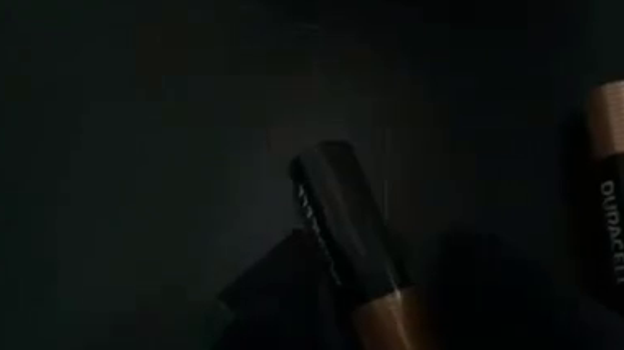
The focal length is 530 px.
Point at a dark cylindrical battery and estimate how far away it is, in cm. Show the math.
Position in the image: (335, 198)
Endpoints: (333, 283), (398, 256)
Size in pixels = √((398 - 333)² + (283 - 256)²) = 70 px
Real size ≈ 1.3 cm
Depth = focal length × real size / size in pixels = 530 × 1.3 / 70 = 9.8 cm
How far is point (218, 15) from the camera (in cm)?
11.9
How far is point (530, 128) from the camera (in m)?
0.112
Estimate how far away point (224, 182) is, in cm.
10.7
